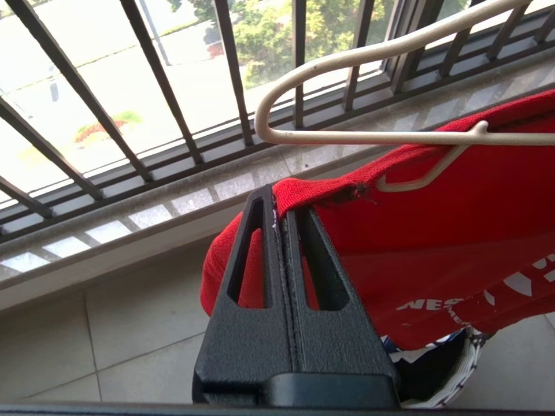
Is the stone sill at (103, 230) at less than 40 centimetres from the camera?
no
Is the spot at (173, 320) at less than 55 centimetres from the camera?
no
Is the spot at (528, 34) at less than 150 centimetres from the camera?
yes
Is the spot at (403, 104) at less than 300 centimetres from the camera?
yes
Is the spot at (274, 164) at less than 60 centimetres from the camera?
no
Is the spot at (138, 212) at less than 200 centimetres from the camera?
yes
